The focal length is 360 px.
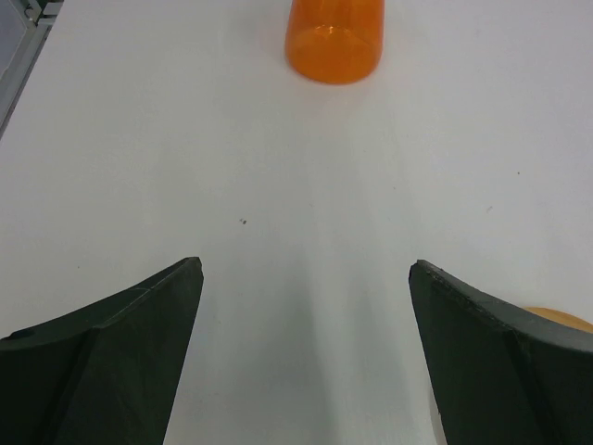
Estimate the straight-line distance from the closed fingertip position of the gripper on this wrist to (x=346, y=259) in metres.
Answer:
0.092

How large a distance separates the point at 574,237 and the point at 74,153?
14.60 inches

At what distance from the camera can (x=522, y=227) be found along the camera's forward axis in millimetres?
253

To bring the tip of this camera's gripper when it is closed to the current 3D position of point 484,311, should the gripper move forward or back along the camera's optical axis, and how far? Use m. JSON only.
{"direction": "back", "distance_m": 0.059}

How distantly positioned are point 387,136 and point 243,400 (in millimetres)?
217

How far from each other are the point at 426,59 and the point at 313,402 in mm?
316

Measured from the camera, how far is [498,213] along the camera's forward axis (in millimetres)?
259

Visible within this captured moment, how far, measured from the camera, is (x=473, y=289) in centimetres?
10.8

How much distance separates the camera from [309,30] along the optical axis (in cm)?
29.1

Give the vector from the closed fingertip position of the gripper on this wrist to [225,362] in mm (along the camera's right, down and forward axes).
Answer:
(-43, 59, 52)

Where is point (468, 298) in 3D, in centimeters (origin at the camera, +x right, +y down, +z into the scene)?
(4.6, 2.1, 9.9)

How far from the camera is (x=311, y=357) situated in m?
0.205

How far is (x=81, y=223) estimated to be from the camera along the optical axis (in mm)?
243

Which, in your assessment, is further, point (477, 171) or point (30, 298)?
point (477, 171)

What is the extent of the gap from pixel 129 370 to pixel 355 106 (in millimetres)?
273

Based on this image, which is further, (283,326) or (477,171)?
(477,171)

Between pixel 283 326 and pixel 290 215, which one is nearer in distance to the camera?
pixel 283 326

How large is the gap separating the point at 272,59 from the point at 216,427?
0.299 metres

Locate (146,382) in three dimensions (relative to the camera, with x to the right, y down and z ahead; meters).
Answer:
(-0.043, 0.044, 0.100)

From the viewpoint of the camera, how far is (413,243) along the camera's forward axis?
0.244 metres

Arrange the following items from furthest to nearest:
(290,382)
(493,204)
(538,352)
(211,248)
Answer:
1. (493,204)
2. (211,248)
3. (290,382)
4. (538,352)

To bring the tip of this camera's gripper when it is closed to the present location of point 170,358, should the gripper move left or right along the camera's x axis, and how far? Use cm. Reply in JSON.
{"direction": "left", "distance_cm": 4.4}

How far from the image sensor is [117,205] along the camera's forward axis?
0.251 metres

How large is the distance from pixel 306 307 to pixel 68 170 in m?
0.203

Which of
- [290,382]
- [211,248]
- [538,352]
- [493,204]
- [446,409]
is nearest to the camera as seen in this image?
[538,352]

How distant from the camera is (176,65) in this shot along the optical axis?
329mm

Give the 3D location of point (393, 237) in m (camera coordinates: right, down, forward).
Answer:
(0.062, 0.010, 0.246)
